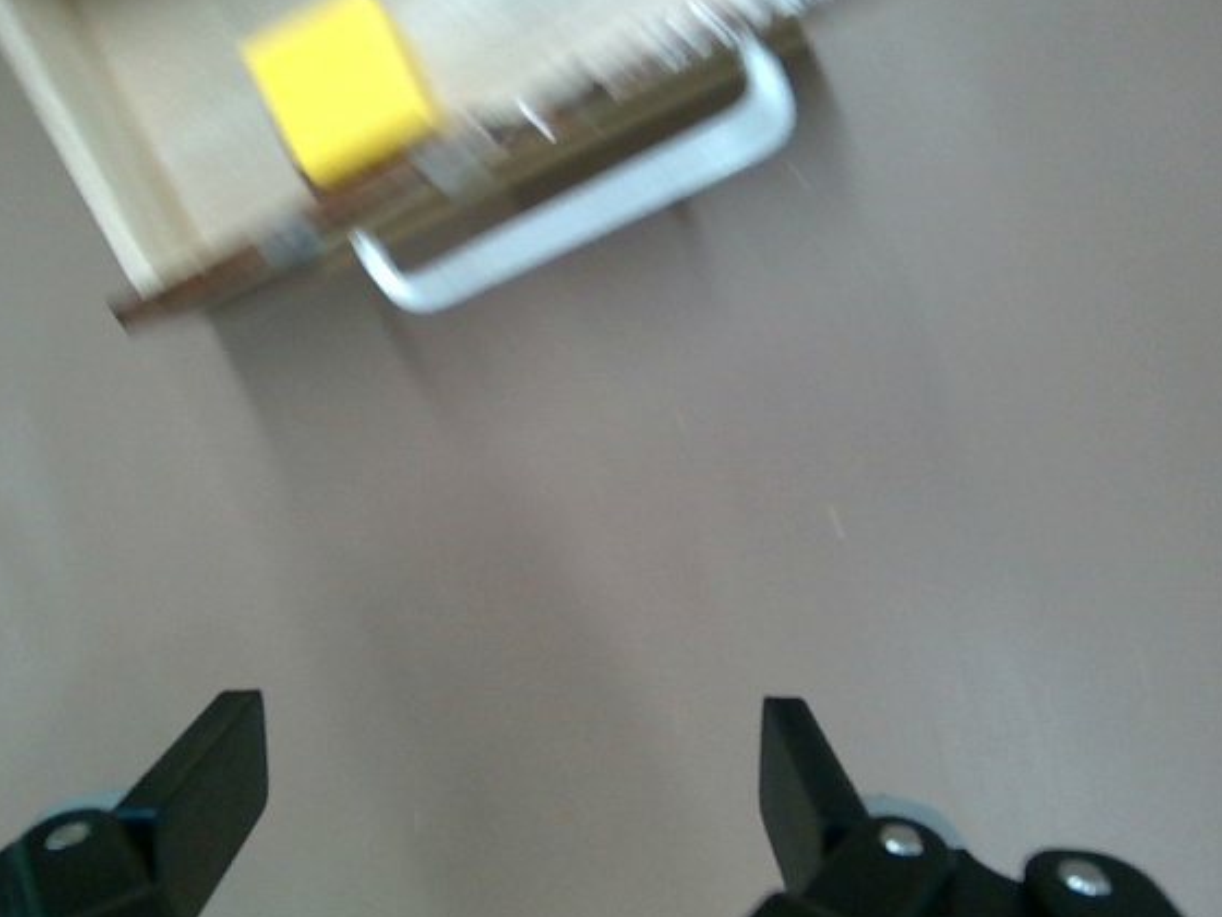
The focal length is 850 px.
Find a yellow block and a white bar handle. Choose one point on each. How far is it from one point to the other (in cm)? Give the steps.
Yellow block: at (341, 84), depth ~ 29.1 cm
White bar handle: at (743, 134), depth ~ 30.4 cm
Gap in the image plane ~ 14.2 cm
Depth gap = 30.4 - 29.1 = 1.3 cm
Distance = sqrt(gap in the image plane**2 + depth gap**2) = sqrt(14.2**2 + 1.3**2) = 14.3 cm
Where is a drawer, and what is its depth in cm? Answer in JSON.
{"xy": [588, 1], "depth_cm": 33.0}
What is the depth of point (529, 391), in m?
0.472
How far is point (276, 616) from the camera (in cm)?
50.1
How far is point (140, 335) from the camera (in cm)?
48.3
